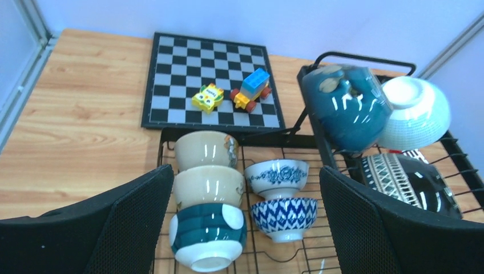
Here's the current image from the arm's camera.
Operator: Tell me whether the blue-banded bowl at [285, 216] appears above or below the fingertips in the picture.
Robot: below
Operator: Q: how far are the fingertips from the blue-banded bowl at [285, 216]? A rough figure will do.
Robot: 24cm
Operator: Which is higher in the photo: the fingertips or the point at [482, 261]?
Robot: the fingertips
